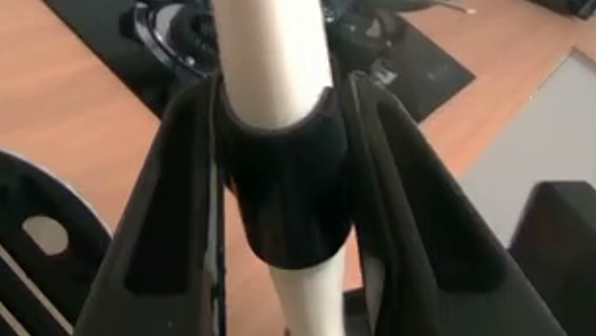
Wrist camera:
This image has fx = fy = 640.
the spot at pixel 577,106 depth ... 1.419 m
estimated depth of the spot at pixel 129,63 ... 0.690 m
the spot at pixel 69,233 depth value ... 0.240 m
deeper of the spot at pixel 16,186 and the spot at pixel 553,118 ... the spot at pixel 553,118
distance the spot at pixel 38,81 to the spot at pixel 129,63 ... 0.126 m
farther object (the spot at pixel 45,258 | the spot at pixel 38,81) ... the spot at pixel 38,81
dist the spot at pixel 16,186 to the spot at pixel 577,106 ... 1.386 m
